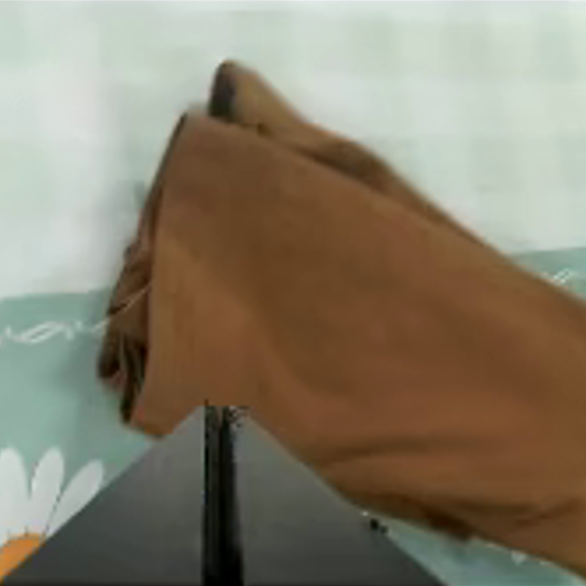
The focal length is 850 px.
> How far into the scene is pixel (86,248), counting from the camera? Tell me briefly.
The distance between the lens and pixel (86,248) is 41.5 centimeters.
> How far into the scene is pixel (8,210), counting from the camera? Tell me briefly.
The distance between the lens and pixel (8,210) is 40.0 centimeters.
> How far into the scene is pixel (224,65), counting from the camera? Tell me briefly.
The distance between the lens and pixel (224,65) is 46.0 centimeters.
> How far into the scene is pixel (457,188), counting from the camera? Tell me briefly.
The distance between the lens and pixel (457,188) is 53.5 centimeters.
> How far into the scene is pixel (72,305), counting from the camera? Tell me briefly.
The distance between the lens and pixel (72,305) is 40.6 centimeters.
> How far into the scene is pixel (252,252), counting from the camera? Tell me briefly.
The distance between the lens and pixel (252,252) is 41.5 centimeters.
